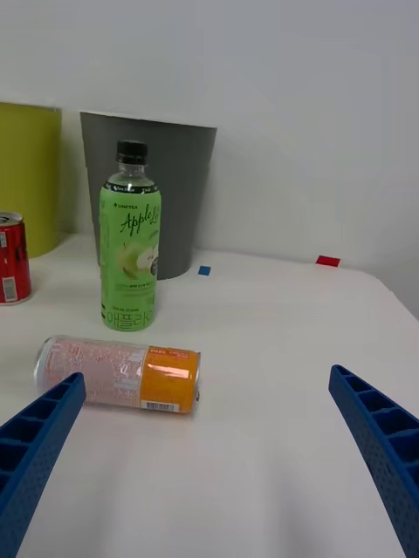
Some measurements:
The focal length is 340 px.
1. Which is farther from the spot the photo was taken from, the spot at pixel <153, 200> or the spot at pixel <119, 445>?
the spot at pixel <153, 200>
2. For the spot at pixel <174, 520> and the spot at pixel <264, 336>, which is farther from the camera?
the spot at pixel <264, 336>
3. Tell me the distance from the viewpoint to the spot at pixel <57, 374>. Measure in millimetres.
around 272 millimetres
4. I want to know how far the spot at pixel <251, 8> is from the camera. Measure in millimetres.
around 504 millimetres
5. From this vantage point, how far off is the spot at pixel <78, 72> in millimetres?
around 550 millimetres
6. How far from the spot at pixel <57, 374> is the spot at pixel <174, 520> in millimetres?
around 138 millimetres
